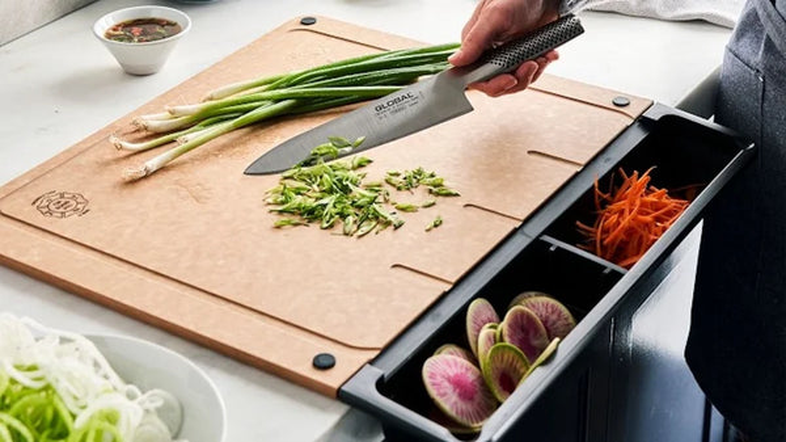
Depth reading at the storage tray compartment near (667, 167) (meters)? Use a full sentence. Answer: Seen from the camera, the storage tray compartment near (667, 167) lies at a depth of 1.70 m.
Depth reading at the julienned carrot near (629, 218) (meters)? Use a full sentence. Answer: Seen from the camera, the julienned carrot near (629, 218) lies at a depth of 1.57 m.
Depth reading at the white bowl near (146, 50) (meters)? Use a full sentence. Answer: Seen from the camera, the white bowl near (146, 50) lies at a depth of 1.78 m.
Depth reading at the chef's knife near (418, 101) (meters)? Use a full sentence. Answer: Seen from the camera, the chef's knife near (418, 101) lies at a depth of 1.67 m.
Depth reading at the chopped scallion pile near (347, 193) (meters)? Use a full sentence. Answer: Seen from the camera, the chopped scallion pile near (347, 193) lies at a depth of 1.58 m.
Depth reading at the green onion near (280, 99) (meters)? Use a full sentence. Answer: Seen from the camera, the green onion near (280, 99) lies at a depth of 1.70 m.
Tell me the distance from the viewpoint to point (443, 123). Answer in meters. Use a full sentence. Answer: Looking through the camera, point (443, 123) is about 1.69 m away.
